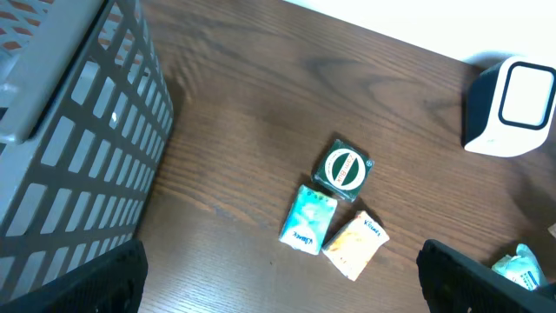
> If the camera were level and pointing due north, would the white barcode scanner be toward the east or west?
east
> If someone wants the gripper to touch the white barcode scanner, which way, right or left, should they move it in the camera's view?
right
